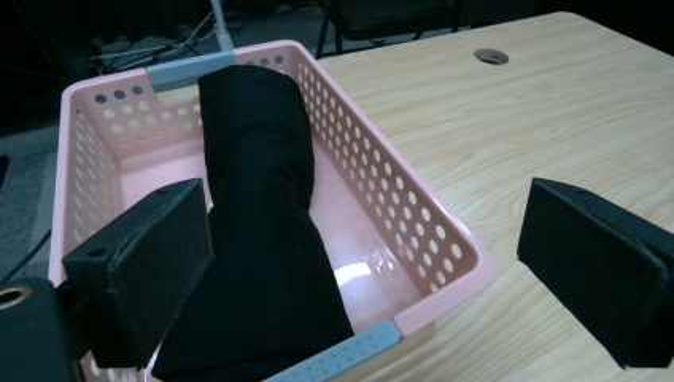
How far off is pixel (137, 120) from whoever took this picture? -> 32.5cm
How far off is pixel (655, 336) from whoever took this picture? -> 6.3cm
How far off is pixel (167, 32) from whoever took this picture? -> 190.0cm
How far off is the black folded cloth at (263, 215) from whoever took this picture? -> 21.9cm
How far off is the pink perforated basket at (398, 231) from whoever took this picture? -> 25.8cm
